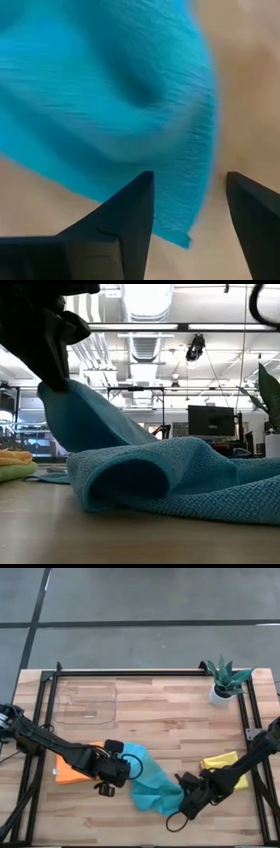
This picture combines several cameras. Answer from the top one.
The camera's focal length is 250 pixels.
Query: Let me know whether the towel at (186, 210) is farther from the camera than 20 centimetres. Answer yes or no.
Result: no
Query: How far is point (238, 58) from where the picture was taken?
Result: 9.8 centimetres
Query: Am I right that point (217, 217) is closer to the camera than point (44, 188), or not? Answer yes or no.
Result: yes
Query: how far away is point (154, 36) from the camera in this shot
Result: 10.5 centimetres
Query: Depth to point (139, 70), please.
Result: 11.0 centimetres
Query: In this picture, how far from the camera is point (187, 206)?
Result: 11.5 centimetres
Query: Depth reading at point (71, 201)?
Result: 13.3 centimetres
